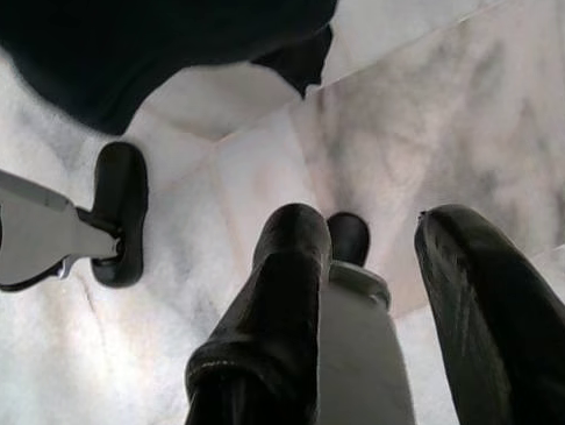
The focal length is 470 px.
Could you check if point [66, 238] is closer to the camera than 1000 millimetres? Yes.
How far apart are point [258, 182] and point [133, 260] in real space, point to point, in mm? 192 millimetres.
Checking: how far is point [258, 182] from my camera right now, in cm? 63.1 centimetres.
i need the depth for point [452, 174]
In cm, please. 60.3 centimetres.
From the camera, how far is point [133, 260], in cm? 62.8 centimetres.
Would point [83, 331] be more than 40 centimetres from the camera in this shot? Yes.
